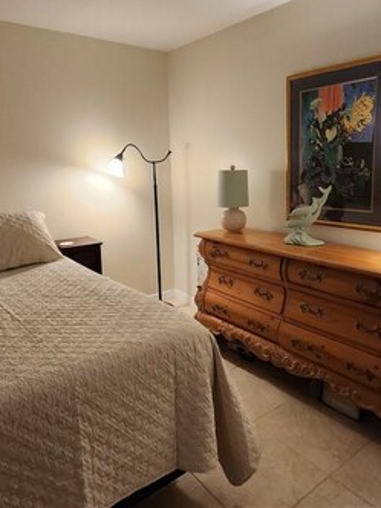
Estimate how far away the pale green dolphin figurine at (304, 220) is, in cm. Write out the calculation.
Opposite edges: (321, 187), (313, 246)
Physical size: about 33.4 cm
Apparent size = sqrt((321 - 313)^2 + (246 - 187)^2) = 60 px
Focal length: about 380 px
Distance from the camera = focal length * physical size / apparent size = 380 * 33.4 / 60 = 211.5 cm
